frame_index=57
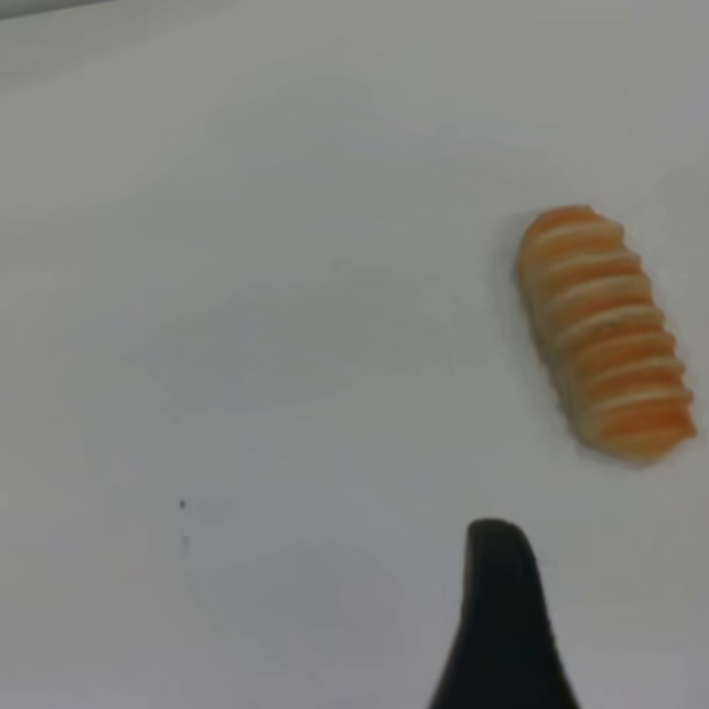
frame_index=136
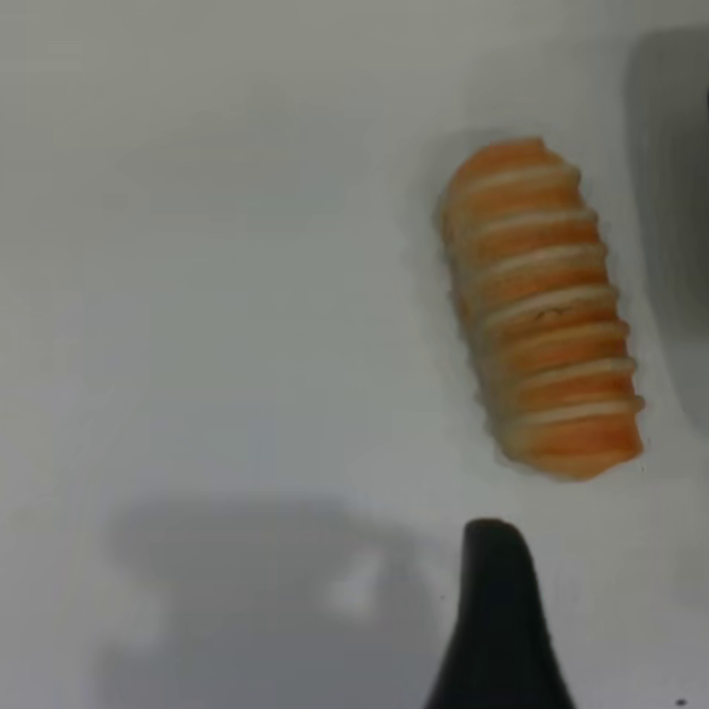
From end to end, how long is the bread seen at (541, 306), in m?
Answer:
It's 0.131 m long.
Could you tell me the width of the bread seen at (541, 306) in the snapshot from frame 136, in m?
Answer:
About 0.062 m across.
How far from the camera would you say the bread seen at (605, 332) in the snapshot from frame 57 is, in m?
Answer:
That's 0.457 m.
